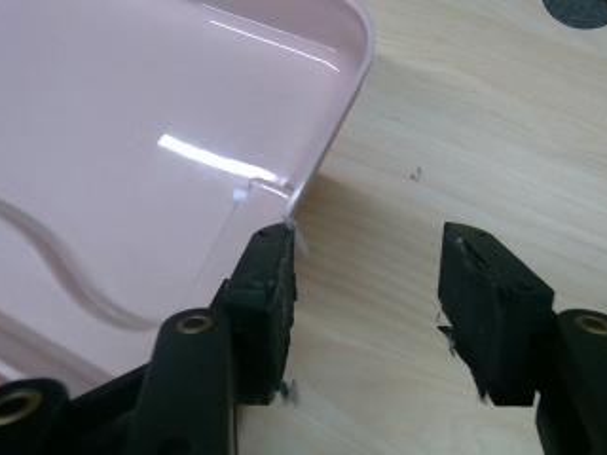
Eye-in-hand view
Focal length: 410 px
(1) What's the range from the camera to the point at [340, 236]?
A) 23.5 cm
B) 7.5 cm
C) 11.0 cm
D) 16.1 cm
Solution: A) 23.5 cm
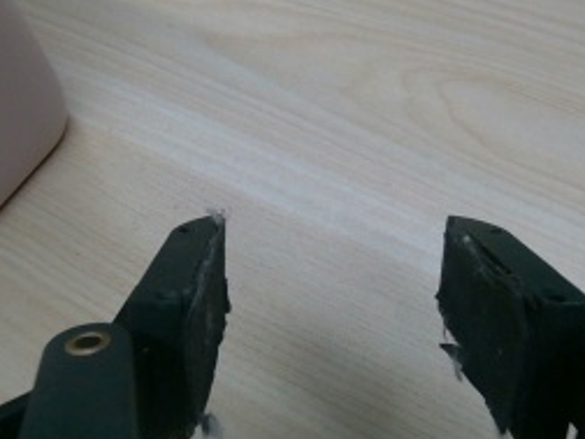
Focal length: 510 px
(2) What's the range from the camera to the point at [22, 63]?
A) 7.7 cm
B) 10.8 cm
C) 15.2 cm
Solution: C) 15.2 cm
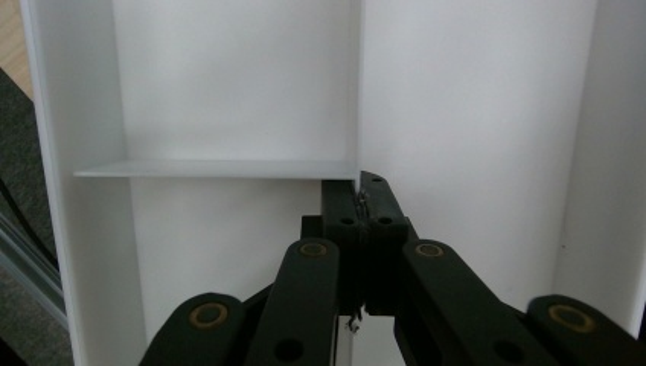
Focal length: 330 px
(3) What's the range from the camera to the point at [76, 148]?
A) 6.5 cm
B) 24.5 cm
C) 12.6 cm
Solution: C) 12.6 cm
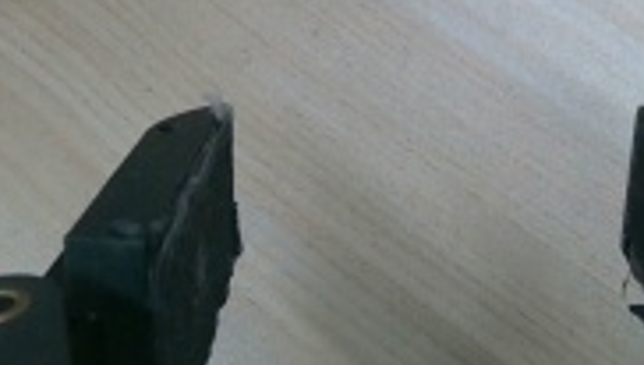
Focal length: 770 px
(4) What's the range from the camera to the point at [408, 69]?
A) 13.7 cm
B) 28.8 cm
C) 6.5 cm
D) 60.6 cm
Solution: A) 13.7 cm
